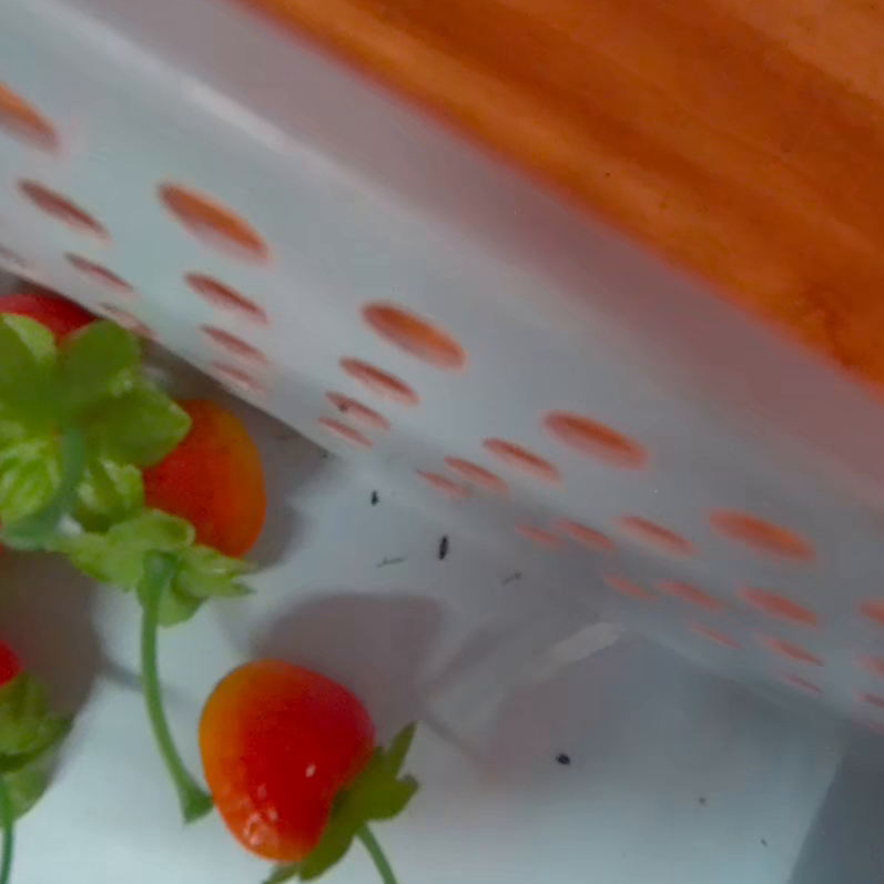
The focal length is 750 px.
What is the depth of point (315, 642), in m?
0.117
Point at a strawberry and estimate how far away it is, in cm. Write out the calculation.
Location: (304, 780)
Endpoints: (202, 760), (409, 798)
Apparent size = √((409 − 202)² + (798 − 760)²) = 210 px
True size ≈ 3.2 cm
Distance from the camera = focal length × true size / apparent size = 750 × 3.2 / 210 = 11.4 cm
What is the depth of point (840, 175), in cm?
13.6
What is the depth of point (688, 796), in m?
0.126
